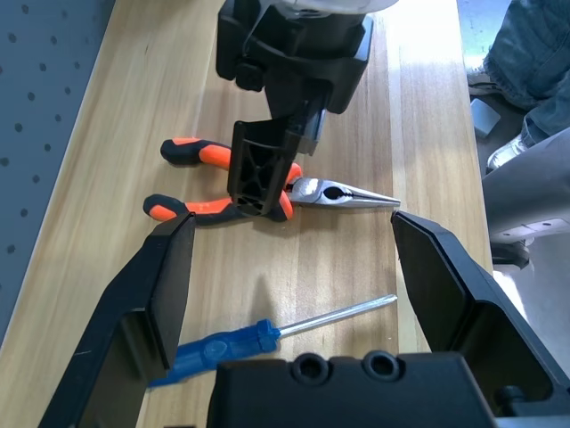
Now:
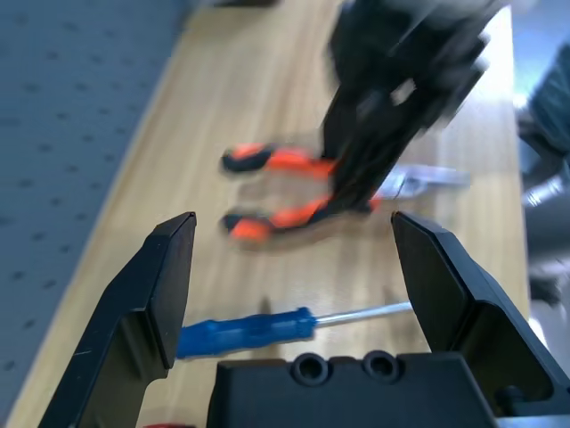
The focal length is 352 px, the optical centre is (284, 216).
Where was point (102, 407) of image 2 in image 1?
on the gripper
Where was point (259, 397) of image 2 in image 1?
on the gripper
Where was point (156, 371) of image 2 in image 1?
on the gripper
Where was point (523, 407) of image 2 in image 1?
on the gripper
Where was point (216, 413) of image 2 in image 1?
on the gripper
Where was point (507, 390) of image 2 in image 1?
on the gripper
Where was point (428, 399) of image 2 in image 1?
on the gripper
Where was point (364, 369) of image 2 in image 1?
on the gripper
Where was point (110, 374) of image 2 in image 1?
on the gripper
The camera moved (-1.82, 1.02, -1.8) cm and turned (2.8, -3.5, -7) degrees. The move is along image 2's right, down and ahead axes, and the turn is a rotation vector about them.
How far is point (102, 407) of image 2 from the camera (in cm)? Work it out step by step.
Same point in image 1: it moves with the camera, so can't triangulate
Depth: about 6.5 cm
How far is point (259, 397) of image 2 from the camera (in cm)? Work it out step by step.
Same point in image 1: it moves with the camera, so can't triangulate
Depth: about 5.7 cm
